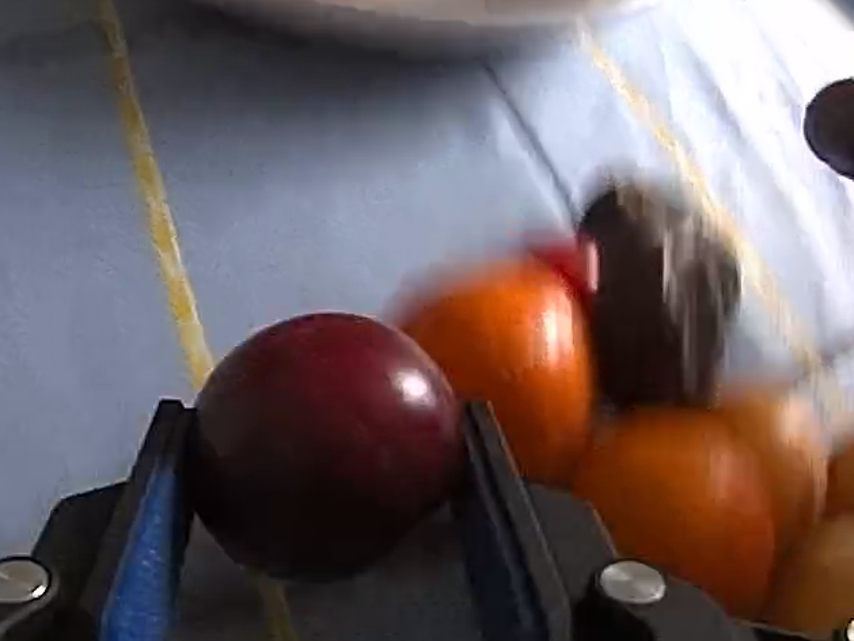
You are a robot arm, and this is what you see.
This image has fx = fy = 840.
Shifting the purple fruit at (329, 425) which way, left or right in the camera view, would widen the horizontal gap between it and the smooth orange fruit at (675, 486)?
A. left
B. right

A.

If the image were spun a whole turn in its own plane, would the smooth orange fruit at (675, 486) lie to the left or right of the purple fruit at (329, 425)?
A. left
B. right

B.

